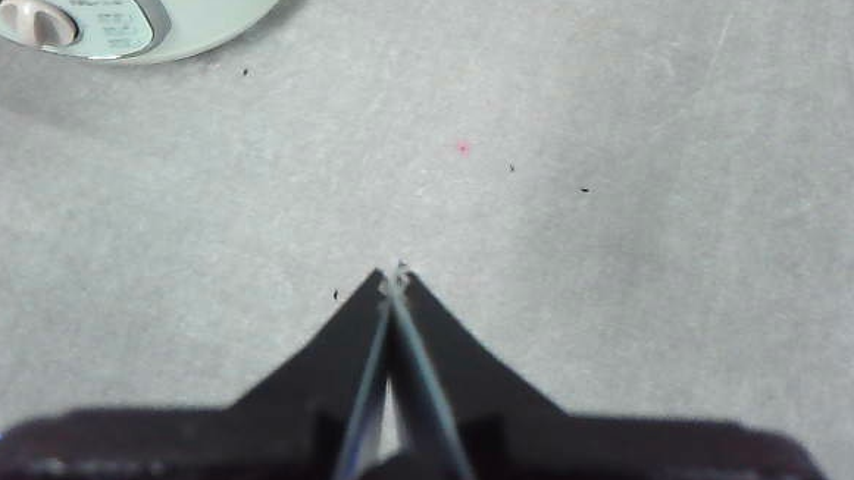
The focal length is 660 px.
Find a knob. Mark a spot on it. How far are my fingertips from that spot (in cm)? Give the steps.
Where the fingertips would meet: at (397, 284), depth: about 13.4 cm
Knob: at (38, 22), depth: about 35.7 cm
Ahead = object depth - fingertip depth = 35.7 - 13.4 = 22.3 cm
Right of the fingertips: about -19.2 cm
Down from the fingertips: about -9.8 cm
Distance = sqrt(ahead^2 + right^2 + down^2) = sqrt(22.3^2 + (-19.2)^2 + (-9.8)^2) = 31.0 cm
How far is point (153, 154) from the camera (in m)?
0.43
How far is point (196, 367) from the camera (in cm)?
39.4
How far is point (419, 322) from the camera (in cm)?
10.4
